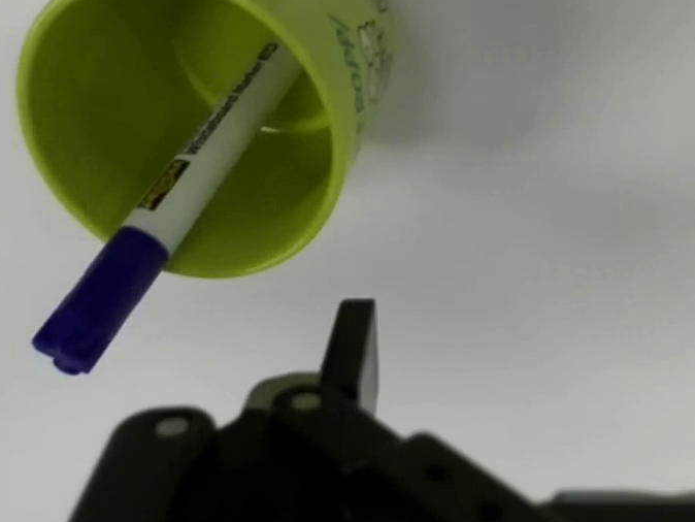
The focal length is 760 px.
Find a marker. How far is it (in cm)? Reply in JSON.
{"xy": [78, 331], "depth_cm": 18.5}
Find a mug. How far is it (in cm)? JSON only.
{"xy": [146, 37], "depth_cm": 24.6}
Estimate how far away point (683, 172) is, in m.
0.29
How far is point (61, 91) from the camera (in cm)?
20.4
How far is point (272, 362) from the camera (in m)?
0.36
